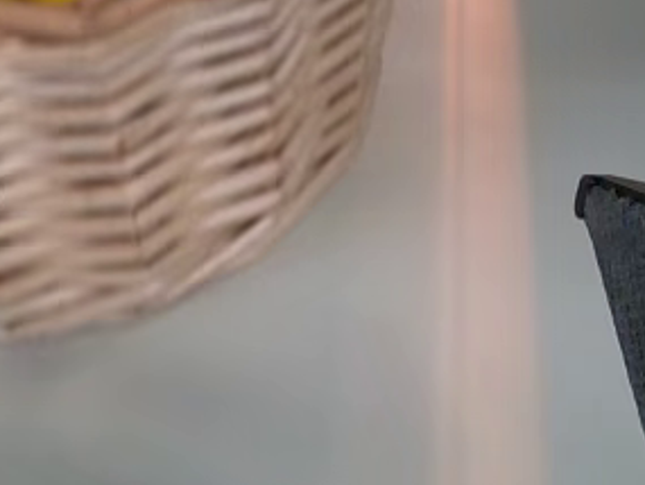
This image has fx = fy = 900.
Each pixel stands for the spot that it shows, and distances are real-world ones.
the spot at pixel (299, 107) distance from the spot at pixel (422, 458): 0.082 m
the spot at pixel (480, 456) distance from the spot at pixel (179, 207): 0.083 m
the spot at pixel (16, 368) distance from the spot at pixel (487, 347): 0.109 m
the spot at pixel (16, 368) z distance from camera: 0.205 m
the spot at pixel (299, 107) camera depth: 0.209 m
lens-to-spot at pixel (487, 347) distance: 0.217 m
